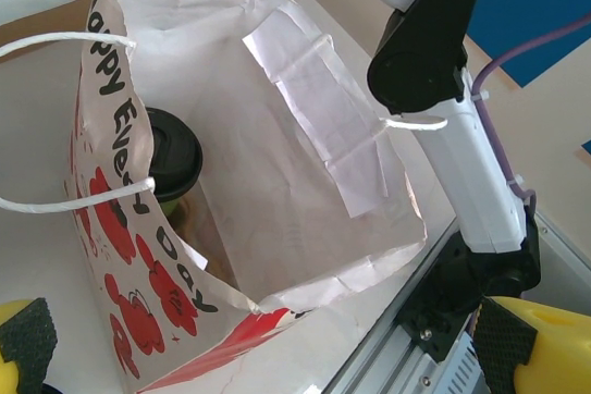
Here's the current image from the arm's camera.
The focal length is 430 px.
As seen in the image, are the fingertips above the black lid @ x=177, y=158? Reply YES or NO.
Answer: NO.
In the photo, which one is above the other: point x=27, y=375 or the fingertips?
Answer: The fingertips.
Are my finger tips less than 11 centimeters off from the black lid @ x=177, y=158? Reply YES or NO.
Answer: NO.
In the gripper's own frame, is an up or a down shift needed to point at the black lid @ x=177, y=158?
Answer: Down.
